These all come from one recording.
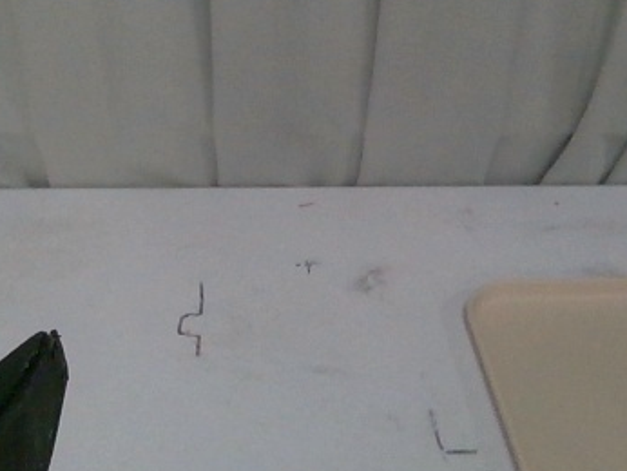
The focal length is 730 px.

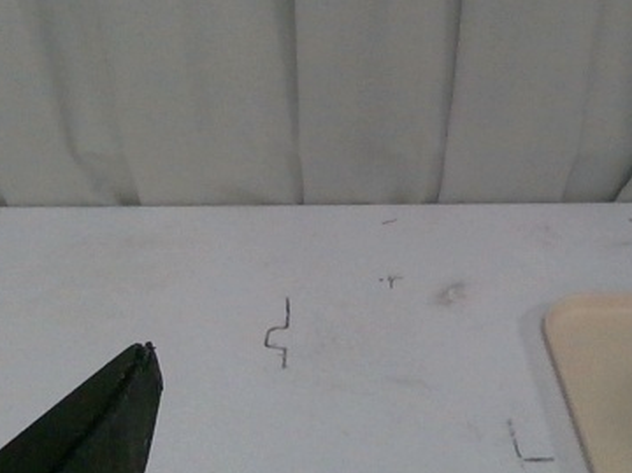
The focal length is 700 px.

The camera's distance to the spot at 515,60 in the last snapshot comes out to fifty-one centimetres.
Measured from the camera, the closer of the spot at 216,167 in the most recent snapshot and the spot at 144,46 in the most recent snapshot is the spot at 144,46 in the most recent snapshot.
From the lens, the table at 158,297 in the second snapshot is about fifty-three centimetres away.
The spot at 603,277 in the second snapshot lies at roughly fifty-two centimetres from the camera.
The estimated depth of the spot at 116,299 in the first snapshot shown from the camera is fifty centimetres.
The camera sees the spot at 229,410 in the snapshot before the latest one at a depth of forty-two centimetres.
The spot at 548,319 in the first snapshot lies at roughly forty-nine centimetres from the camera.
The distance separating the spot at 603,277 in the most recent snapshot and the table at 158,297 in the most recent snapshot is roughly thirty-three centimetres.
